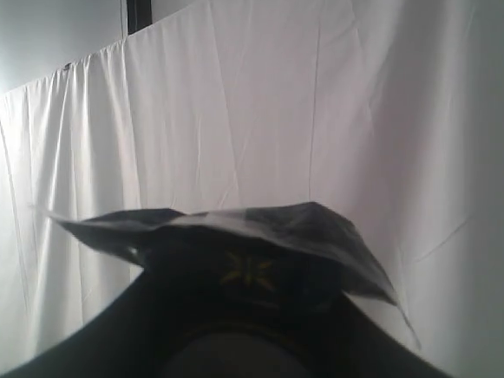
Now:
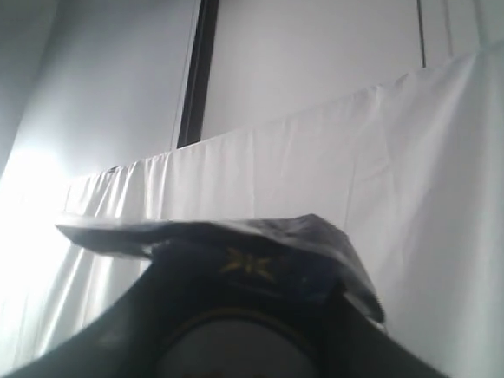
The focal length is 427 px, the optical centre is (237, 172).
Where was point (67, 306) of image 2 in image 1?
[59, 208]
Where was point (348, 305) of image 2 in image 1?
on the gripper
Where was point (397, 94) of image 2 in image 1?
out of view
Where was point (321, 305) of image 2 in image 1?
on the gripper
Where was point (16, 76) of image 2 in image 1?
out of view
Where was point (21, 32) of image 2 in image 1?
out of view
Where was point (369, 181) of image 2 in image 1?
[335, 42]
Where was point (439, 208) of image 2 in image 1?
[405, 60]
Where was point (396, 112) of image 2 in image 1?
out of view
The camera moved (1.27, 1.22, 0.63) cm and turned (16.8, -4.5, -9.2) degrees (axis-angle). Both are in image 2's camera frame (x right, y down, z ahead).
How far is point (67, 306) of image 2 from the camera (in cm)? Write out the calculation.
In image 1: (59, 208)
Lens distortion: small
Without the rotation = (59, 208) rotated by (-16.8, 4.5, 9.2) degrees = (74, 309)
Disparity in x = 74 - 67 = 7 px, too small to triangulate
Depth ≈ 87.8 cm
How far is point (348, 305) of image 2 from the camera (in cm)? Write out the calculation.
In image 1: it moves with the camera, so can't triangulate
Depth ≈ 9.2 cm
